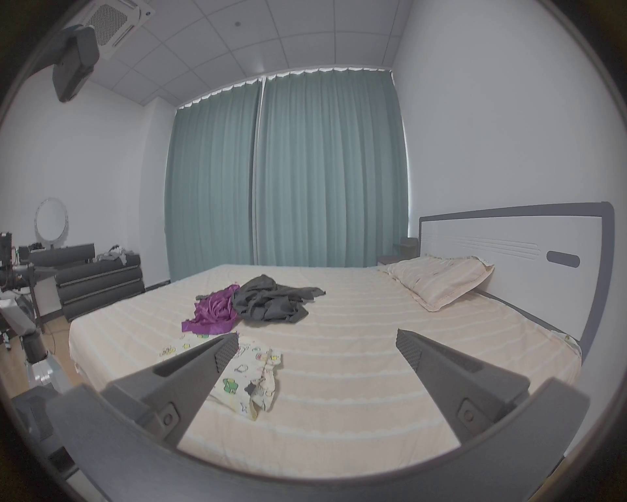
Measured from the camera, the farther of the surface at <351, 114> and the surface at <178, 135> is the surface at <178, 135>.
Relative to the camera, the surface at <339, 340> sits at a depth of 1.6 feet.
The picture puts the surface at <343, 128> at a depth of 5.4 feet.
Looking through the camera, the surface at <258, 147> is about 5.7 feet away.
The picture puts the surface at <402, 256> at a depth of 5.6 feet.
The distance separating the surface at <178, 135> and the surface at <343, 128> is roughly 8.1 feet.
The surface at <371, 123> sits 5.2 feet from the camera.
